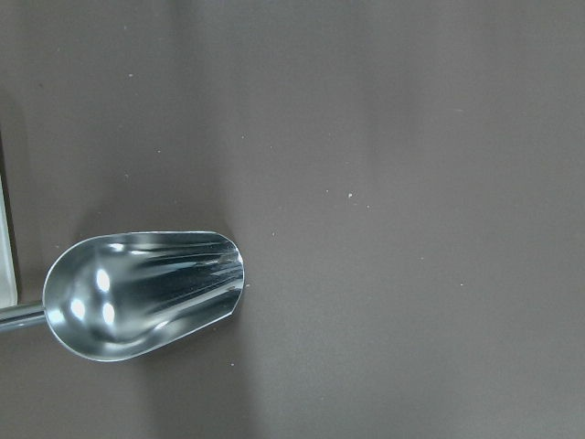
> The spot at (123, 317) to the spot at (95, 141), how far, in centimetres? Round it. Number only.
15
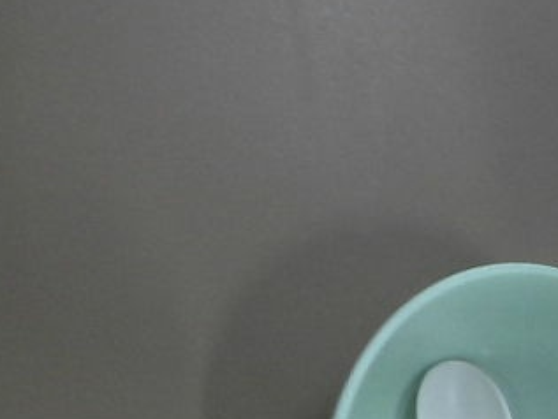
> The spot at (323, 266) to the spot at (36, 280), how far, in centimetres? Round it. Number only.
10
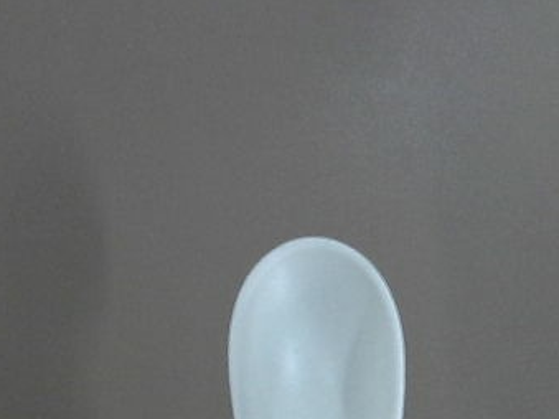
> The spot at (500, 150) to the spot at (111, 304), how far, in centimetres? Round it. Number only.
16
